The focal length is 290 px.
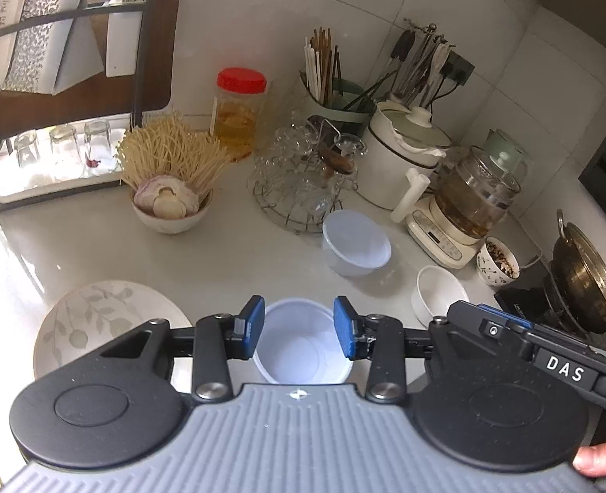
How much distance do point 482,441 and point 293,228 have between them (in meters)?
0.461

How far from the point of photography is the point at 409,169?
537 mm

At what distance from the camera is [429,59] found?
53.2cm

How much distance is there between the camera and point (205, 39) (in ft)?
1.383

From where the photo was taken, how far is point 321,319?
14.73 inches

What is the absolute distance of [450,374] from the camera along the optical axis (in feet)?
0.207

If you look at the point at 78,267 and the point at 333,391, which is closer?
the point at 333,391

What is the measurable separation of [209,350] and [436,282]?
492 millimetres

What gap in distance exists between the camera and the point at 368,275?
487 millimetres

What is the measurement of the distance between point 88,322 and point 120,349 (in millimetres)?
258

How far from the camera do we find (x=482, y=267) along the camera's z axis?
0.577m

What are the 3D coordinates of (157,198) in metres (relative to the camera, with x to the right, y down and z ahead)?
(-0.175, -0.057, 0.326)

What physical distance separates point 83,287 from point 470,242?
0.694 meters

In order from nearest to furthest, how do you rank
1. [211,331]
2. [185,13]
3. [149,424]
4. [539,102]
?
[149,424]
[211,331]
[185,13]
[539,102]

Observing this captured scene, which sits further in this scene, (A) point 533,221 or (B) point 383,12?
(A) point 533,221

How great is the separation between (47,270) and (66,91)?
27.3 centimetres

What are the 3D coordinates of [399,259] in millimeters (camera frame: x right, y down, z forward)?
(180, 26, 538)

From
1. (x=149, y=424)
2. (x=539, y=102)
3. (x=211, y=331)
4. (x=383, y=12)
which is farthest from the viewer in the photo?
(x=539, y=102)

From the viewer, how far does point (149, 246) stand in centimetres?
38.1

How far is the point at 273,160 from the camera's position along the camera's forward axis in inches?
17.33

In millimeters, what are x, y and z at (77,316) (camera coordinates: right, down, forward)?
(-242, 79, 247)

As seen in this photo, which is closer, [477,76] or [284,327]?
[284,327]

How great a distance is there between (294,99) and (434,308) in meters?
0.484
